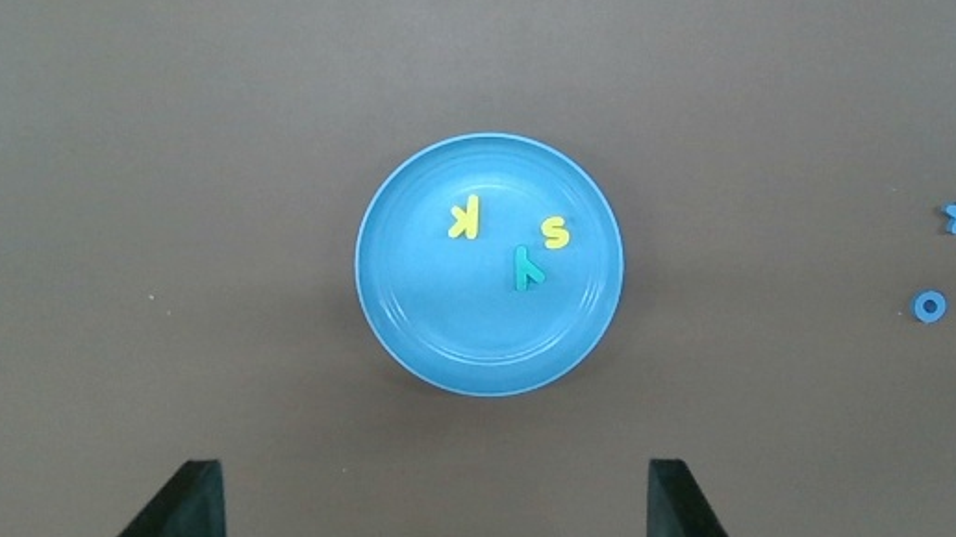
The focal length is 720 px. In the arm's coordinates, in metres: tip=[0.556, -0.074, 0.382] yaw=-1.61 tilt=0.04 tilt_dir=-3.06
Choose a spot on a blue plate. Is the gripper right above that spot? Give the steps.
Blue plate: pixel (458, 308)
Going straight down, the gripper lands at: (468, 224)
Offset right in the picture ≈ -0.008 m
Offset up in the picture ≈ -0.064 m
Picture right, in the arm's axes = (cos(yaw), sin(yaw)) = (cos(-1.61), sin(-1.61)) = (-0.039, -0.999)
Picture up, in the arm's axes = (-sin(yaw), cos(yaw)) = (0.999, -0.039)
Move = offset right × picture right + offset up × picture up = -0.008 × (-0.039, -0.999) + (-0.064) × (0.999, -0.039) = (-0.064, 0.010) m
New position = tip + move = (0.556, -0.074) + (-0.064, 0.010) = (0.492, -0.064) m
Length of the move = √((-0.064)² + 0.010²) = 0.065 m
Lined up (within 0.02 m)? 0.065 ≥ 0.02, so no
